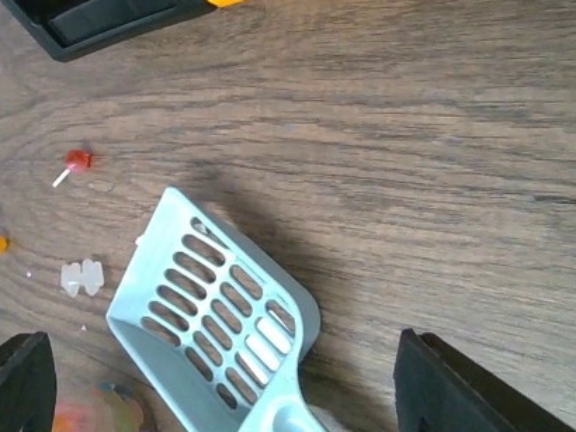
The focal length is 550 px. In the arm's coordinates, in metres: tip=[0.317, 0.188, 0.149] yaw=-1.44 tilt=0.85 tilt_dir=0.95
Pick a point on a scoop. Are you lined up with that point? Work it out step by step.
Scoop: at (215, 322)
Going straight down, the gripper lands at: (464, 292)
Error right in the picture: about -0.119 m
Error up in the picture: about -0.024 m
Picture right, in the arm's axes = (cos(yaw), sin(yaw)) = (cos(-1.44), sin(-1.44)) = (0.130, -0.991)
Picture up, in the arm's axes = (-sin(yaw), cos(yaw)) = (0.991, 0.130)
Move = error right * picture right + error up * picture up = -0.119 * (0.130, -0.991) + (-0.024) * (0.991, 0.130) = (-0.039, 0.115) m
New position = tip + move = (0.317, 0.188) + (-0.039, 0.115) = (0.278, 0.303) m
Distance to move = sqrt((-0.039)^2 + 0.115^2) = 0.121 m
Lined up (within 0.02 m)? 0.121 >= 0.02, so no
